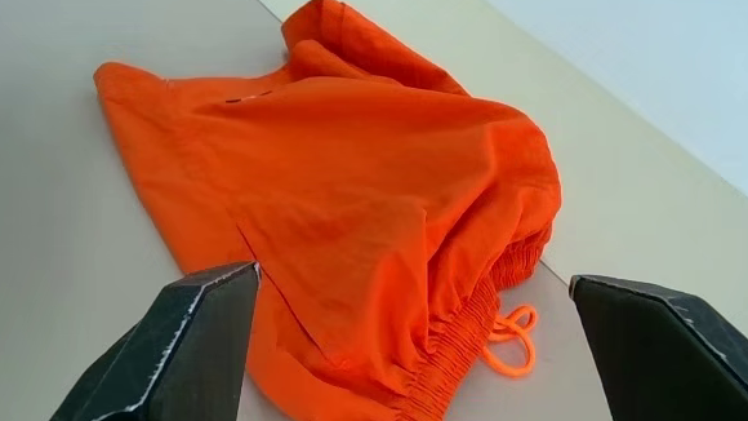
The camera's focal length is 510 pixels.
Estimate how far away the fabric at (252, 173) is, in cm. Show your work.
Physical size ≈ 28.7 cm
Endpoints: (96, 77), (493, 321)
Size in pixels = √((493 - 96)² + (321 - 77)²) = 466 px
Depth = focal length × physical size / size in pixels = 510 × 28.7 / 466 = 31.4 cm
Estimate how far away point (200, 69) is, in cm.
37.2
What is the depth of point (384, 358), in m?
0.250
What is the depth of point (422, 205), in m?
0.280
